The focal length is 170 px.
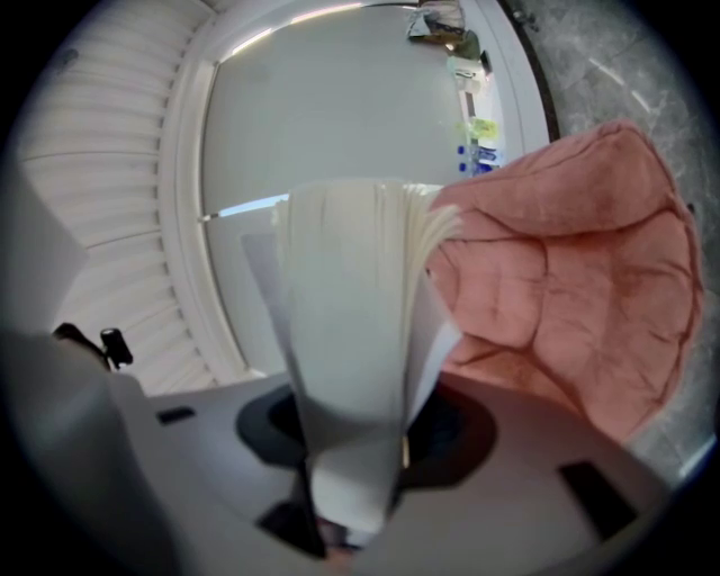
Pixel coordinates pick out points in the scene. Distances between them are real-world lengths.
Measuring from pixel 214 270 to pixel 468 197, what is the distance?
1896 mm

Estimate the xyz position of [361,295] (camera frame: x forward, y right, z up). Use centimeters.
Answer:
(6.6, -0.1, -0.5)

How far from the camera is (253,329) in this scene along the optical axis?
1.39 metres

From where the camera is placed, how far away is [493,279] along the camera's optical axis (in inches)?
17.81

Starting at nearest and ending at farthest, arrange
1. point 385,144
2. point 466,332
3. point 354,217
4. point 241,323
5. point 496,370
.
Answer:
point 354,217 → point 496,370 → point 466,332 → point 385,144 → point 241,323

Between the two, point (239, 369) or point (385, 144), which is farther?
point (239, 369)

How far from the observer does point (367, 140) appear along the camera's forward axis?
725 mm

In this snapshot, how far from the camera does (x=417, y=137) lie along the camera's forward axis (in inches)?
26.52

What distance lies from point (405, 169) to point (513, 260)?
66.1cm

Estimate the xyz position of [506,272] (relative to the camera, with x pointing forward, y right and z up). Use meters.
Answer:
(0.414, 0.423, 0.033)

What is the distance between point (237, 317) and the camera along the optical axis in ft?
4.58

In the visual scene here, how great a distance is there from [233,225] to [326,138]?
3.014 feet

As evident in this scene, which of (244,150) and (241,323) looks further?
(241,323)

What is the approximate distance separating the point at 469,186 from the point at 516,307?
36.8 cm

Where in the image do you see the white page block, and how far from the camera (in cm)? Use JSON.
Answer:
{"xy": [349, 327], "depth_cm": 6.8}

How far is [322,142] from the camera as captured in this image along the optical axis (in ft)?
2.51

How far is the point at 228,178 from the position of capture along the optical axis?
936 mm

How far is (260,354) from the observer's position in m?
1.51
